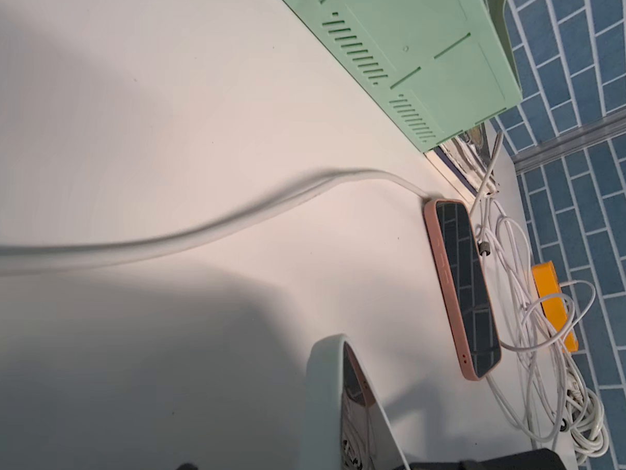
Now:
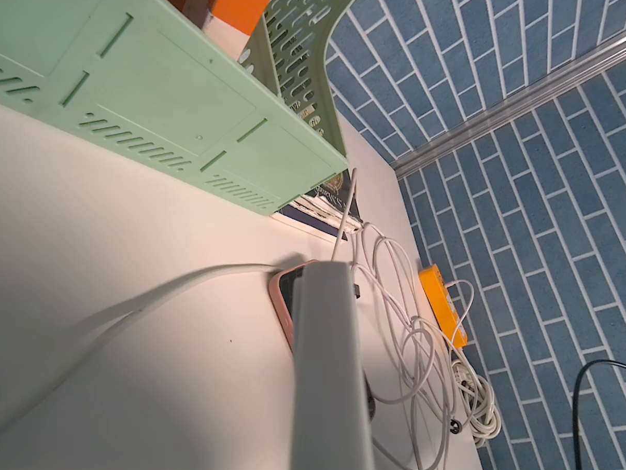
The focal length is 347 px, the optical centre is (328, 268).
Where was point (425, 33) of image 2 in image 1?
[581, 13]
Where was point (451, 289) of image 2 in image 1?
[564, 289]
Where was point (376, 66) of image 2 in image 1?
[521, 47]
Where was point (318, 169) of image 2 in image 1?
[491, 101]
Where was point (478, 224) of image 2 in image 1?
[605, 227]
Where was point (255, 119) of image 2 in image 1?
[460, 33]
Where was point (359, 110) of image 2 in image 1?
hidden
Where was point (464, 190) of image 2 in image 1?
[592, 189]
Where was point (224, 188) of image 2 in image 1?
[401, 111]
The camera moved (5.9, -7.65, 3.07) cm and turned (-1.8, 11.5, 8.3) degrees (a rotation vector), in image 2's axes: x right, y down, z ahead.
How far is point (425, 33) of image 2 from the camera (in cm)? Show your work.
Same point in image 1: (581, 13)
Lens distortion: small, but non-square pixels can throw off triangulation
Depth by eye ≈ 50.1 cm
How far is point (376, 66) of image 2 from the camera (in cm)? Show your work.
Same point in image 1: (521, 47)
Lens distortion: small, but non-square pixels can throw off triangulation
Depth by eye ≈ 53.5 cm
